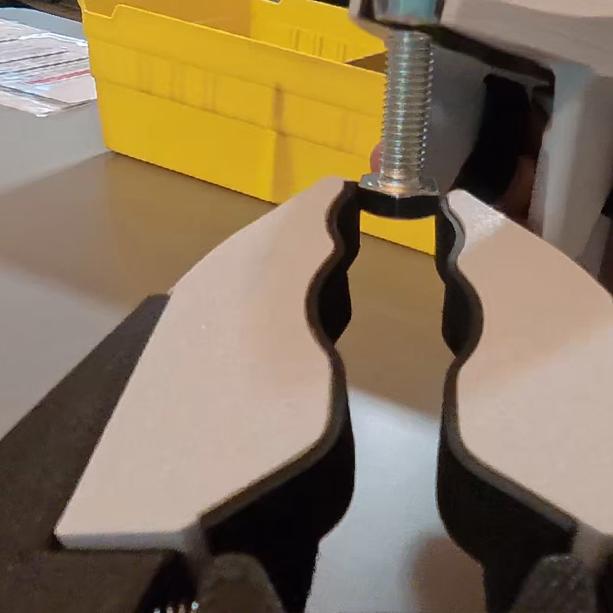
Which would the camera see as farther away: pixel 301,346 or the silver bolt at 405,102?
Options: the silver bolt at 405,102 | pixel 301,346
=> the silver bolt at 405,102
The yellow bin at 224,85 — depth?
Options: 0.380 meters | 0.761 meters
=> 0.380 meters
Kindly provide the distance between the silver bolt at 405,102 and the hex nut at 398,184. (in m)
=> 0.016 meters
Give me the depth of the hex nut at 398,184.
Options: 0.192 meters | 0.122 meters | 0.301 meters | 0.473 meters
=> 0.122 meters
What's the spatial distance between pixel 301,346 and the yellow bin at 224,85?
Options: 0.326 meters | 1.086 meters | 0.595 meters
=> 0.326 meters
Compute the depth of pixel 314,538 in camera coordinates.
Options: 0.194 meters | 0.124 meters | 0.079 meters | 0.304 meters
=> 0.079 meters
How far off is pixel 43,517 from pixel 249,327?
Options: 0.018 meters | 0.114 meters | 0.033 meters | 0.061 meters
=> 0.033 meters
